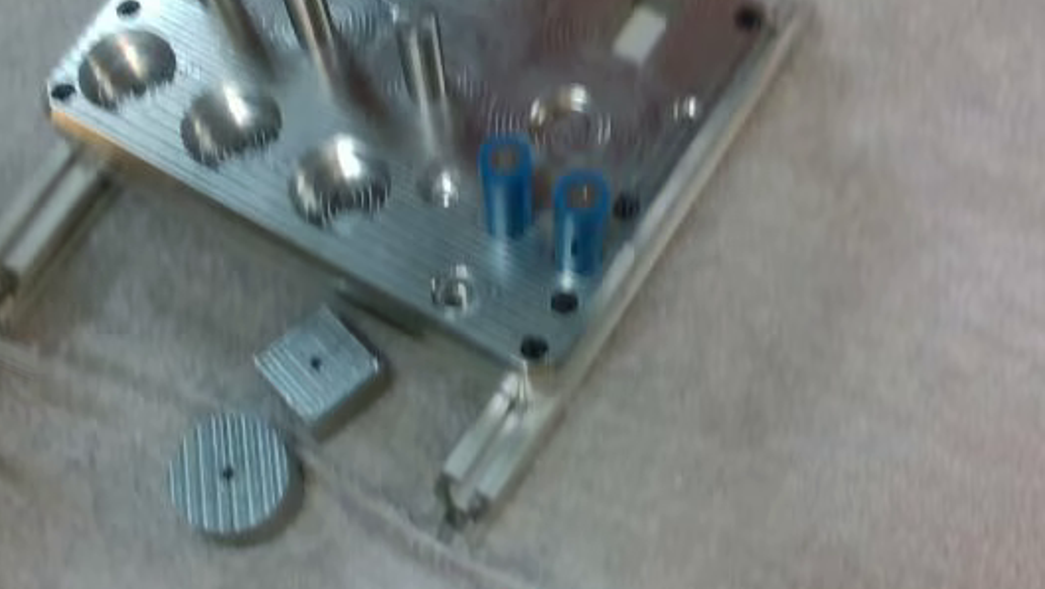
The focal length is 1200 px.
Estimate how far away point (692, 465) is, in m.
0.49
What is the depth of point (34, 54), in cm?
57.0
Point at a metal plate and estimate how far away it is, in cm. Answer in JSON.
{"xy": [236, 483], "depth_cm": 47.2}
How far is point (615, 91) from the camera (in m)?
0.47
